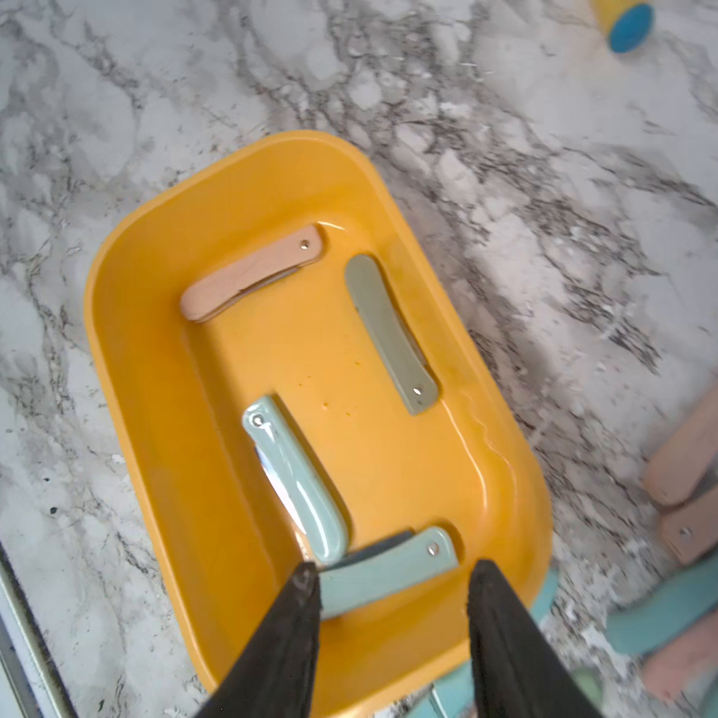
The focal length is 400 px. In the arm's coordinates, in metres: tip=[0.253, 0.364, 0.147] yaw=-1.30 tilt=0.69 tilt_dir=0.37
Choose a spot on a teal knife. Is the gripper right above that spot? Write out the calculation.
Teal knife: at (403, 563)
Going straight down, the gripper lands at: (403, 512)
Error right in the picture ≈ 0.000 m
Error up in the picture ≈ -0.024 m
Picture right, in the arm's axes = (cos(yaw), sin(yaw)) = (cos(-1.30), sin(-1.30)) = (0.267, -0.964)
Picture up, in the arm's axes = (-sin(yaw), cos(yaw)) = (0.964, 0.267)
Move = error right × picture right + error up × picture up = 0.000 × (0.267, -0.964) + (-0.024) × (0.964, 0.267) = (-0.023, -0.006) m
Goal = tip + move = (0.253, 0.364) + (-0.023, -0.006) = (0.230, 0.358) m
Length of the move = √((-0.023)² + (-0.006)²) = 0.024 m
Lined up (within 0.02 m)? 0.024 ≥ 0.02, so no
